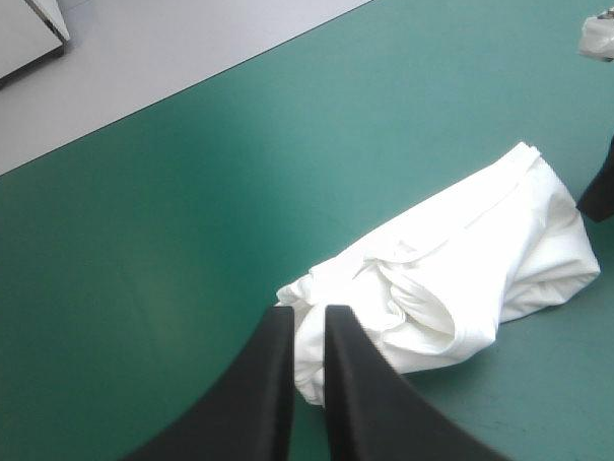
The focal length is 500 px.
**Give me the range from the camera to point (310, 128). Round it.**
56 centimetres

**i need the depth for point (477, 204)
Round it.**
46 centimetres

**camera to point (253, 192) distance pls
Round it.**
55 centimetres

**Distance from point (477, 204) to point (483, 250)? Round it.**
6 centimetres

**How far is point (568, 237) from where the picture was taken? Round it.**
44 centimetres

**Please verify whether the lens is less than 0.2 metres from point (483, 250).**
no

